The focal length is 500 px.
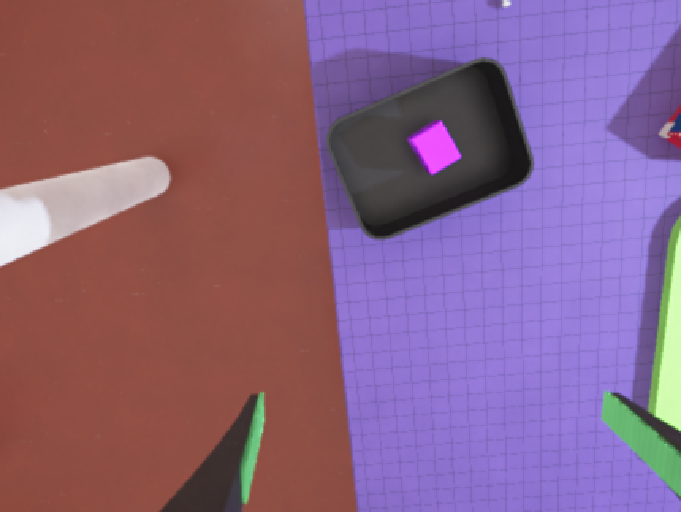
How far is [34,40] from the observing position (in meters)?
1.061

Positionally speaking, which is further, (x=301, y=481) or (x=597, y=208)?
(x=301, y=481)

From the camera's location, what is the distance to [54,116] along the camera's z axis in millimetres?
1106

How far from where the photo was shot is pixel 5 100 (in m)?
1.095

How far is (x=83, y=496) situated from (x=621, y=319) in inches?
57.77

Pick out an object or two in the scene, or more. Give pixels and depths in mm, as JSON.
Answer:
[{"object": "block", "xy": [433, 146], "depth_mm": 426}, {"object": "tray", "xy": [396, 167], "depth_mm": 460}]

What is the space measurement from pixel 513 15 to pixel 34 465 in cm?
157.2

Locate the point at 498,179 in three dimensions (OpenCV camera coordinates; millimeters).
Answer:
(145, -70, 460)

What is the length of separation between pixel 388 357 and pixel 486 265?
13.6 cm

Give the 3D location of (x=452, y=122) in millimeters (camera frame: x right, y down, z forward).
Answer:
(101, -121, 450)

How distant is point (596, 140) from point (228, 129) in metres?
0.842

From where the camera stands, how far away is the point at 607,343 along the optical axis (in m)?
0.515

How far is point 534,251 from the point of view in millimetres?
487

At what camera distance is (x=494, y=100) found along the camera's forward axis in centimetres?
44.2

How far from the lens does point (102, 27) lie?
3.463 ft

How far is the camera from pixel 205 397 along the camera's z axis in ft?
4.286
